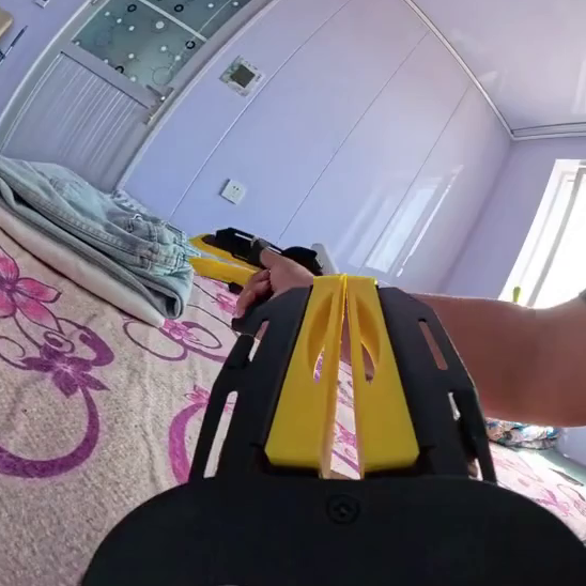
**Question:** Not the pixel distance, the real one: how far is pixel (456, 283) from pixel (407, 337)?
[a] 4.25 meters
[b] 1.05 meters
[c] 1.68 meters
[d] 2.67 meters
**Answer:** [d] 2.67 meters

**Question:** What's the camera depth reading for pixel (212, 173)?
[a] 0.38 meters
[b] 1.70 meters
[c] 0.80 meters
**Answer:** [b] 1.70 meters

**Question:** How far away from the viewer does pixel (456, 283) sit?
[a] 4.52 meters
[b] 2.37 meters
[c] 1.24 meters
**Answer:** [b] 2.37 meters

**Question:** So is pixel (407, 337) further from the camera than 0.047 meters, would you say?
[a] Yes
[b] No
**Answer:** [a] Yes

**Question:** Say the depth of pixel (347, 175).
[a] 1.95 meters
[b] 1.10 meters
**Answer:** [a] 1.95 meters

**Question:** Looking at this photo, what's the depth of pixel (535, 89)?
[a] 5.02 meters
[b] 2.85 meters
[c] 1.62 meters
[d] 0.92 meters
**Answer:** [c] 1.62 meters

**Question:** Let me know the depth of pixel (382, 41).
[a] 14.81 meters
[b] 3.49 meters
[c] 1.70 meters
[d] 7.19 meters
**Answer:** [c] 1.70 meters

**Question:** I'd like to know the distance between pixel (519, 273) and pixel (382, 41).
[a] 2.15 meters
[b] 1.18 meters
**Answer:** [a] 2.15 meters

